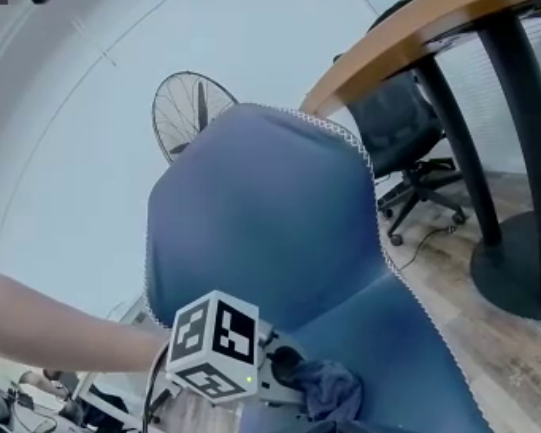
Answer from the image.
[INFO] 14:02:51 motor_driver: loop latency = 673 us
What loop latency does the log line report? The log line reports a loop latency of 673 us.
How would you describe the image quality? Slightly soft, with wide-angle distortion.
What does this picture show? An arm and a device bearing a cube with black-and-white markers are in front of a blue-covered chair, with a dark blue cloth at the device's end.
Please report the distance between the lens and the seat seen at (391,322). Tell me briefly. The depth is 29 cm.
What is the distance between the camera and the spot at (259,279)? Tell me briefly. Roughly 42 cm from the viewpoint.
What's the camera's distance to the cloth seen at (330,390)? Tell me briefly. It's roughly 22 cm from the lens.
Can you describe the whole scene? A chair with a blue cover and pale stitched edging fills the middle of a tilted, wide-angle view, with a bare arm and a marker-covered cube in front of it. A round fan stands behind it against a pale wall. To the right are a wooden-topped table with dark legs and a black office chair on a wood-look floor.
